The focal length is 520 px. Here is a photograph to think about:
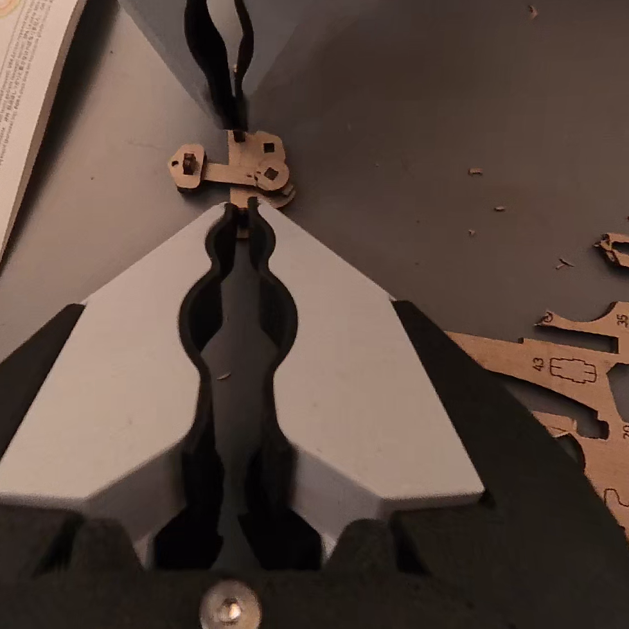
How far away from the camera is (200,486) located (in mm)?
146

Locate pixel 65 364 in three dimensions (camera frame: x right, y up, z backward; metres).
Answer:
(-0.041, -0.008, -0.080)

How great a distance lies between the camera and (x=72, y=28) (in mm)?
148

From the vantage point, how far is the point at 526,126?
0.173 m

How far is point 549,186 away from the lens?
171 millimetres

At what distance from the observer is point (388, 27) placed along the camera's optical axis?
0.568 feet

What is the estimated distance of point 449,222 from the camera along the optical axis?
0.166 metres

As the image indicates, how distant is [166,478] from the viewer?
70 millimetres

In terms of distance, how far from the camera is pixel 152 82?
6.35 inches

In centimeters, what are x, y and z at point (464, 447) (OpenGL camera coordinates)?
(1.9, -1.7, -7.6)

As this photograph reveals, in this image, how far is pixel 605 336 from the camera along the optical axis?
0.165m
